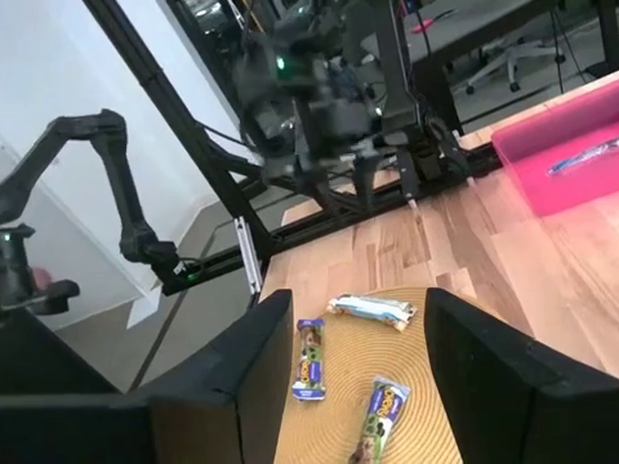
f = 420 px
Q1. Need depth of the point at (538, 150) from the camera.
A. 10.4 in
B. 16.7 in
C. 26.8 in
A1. C.

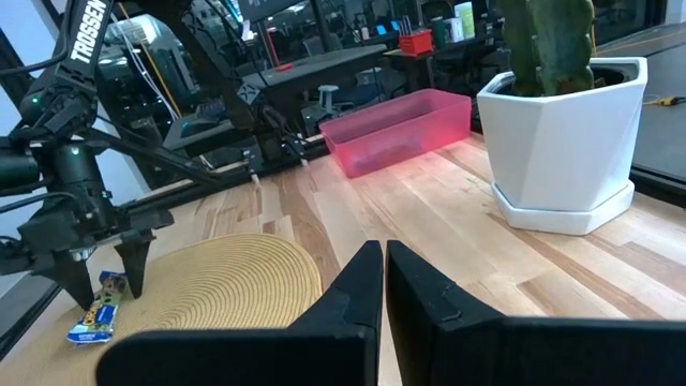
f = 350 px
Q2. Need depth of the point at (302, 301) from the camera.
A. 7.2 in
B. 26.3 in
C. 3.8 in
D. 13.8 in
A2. D.

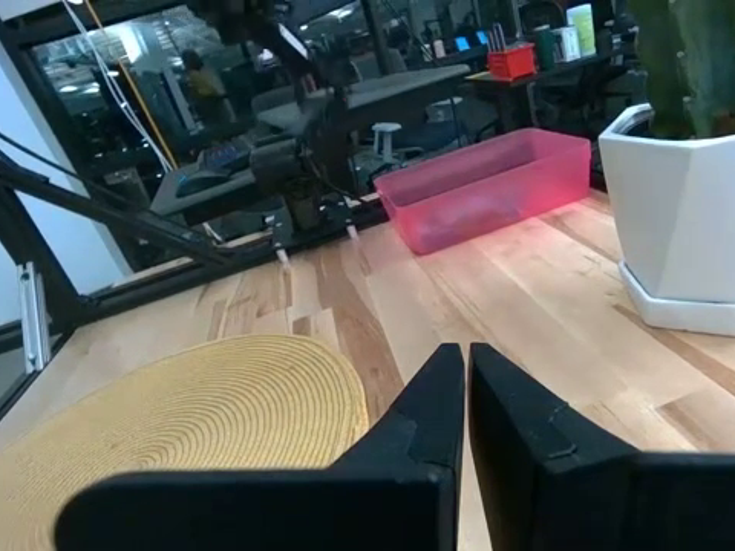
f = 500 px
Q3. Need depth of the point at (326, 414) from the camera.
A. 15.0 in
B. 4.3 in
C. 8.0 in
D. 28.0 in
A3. A.

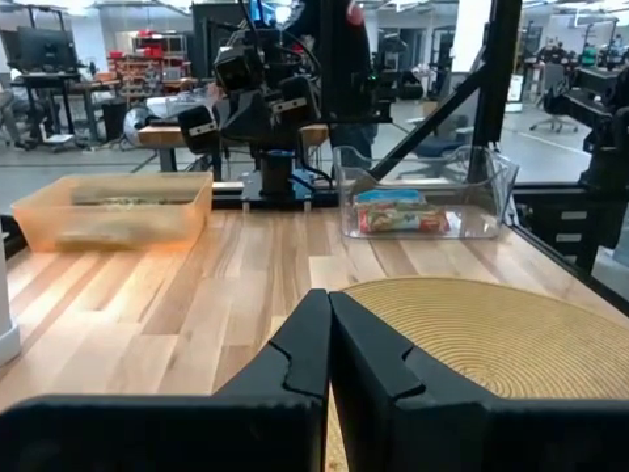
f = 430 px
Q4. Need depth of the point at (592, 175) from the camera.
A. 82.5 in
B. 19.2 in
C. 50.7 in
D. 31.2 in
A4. D.

